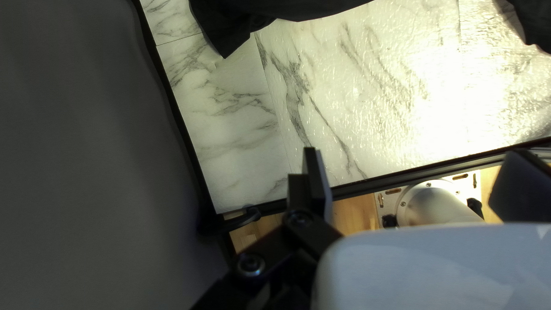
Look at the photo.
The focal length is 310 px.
How far from the camera would you say pixel 325,35 is? Around 19.1in.
Which is farther out, pixel 50,85 or pixel 465,77? Pixel 465,77.
Tell me which of pixel 262,55 and pixel 376,198 is more distant from the lens. Pixel 376,198.
I want to know how far pixel 374,154 is from the camera. Around 21.6in.
how far is pixel 376,198 from pixel 465,77 in real life Around 9.6in.
